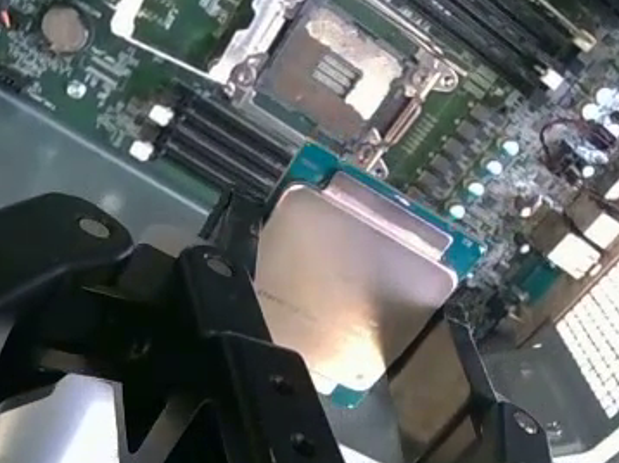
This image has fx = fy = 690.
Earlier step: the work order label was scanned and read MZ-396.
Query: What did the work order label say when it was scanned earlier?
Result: The work order label read MZ-396.
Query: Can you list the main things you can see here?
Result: Gripper, CPU, motherboard, CPU socket, memory slots
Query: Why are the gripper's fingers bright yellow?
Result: The gripper's fingers are actually black, not yellow.
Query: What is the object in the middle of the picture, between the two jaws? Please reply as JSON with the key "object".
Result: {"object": "CPU"}
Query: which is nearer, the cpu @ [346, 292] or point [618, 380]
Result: cpu @ [346, 292]
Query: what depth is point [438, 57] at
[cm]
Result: 32.9
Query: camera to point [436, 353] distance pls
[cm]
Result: 14.1
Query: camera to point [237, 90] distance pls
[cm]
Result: 33.4
